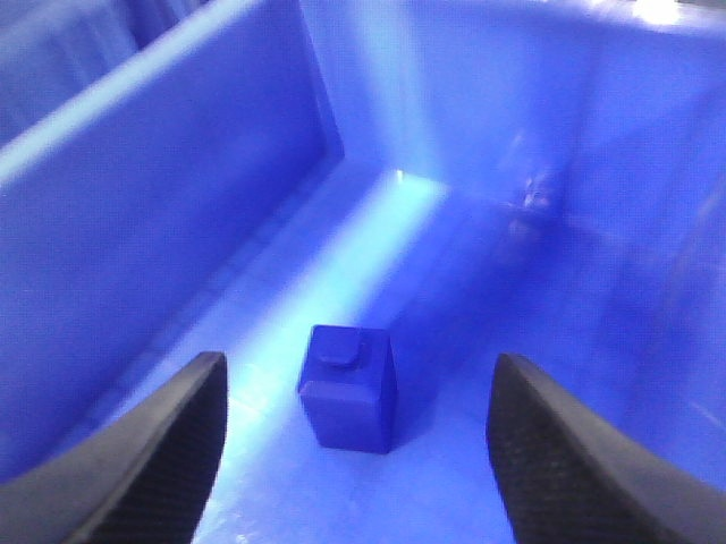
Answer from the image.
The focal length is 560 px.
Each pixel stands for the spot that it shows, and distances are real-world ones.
[INFO] straight-line distance the spot at pixel (95, 169) to the spot at pixel (653, 467): 33.1 cm.
[INFO] depth of the spot at pixel (95, 169): 33.2 cm.
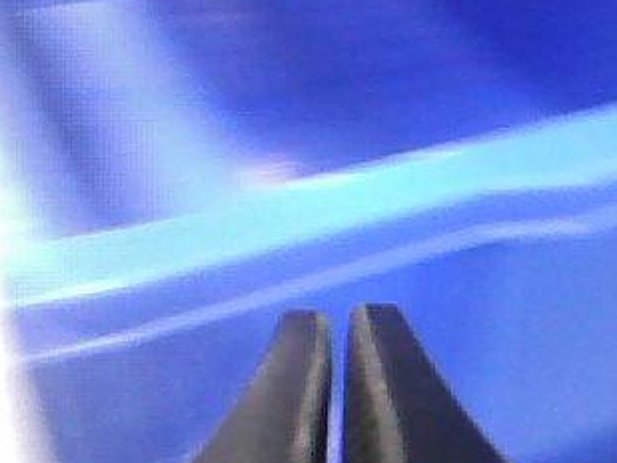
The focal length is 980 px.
[INFO] straight-line distance the spot at pixel (432, 166) to the spot at pixel (178, 330): 7.0 cm.
[INFO] depth of the spot at pixel (90, 244): 20.5 cm.
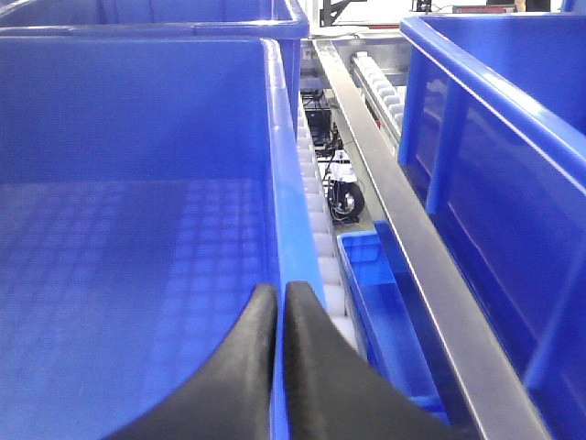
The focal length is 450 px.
[INFO] straight-line distance the spot at pixel (486, 26) to the spot at pixel (516, 368): 34.3 cm.
[INFO] depth of the spot at pixel (516, 368): 31.4 cm.
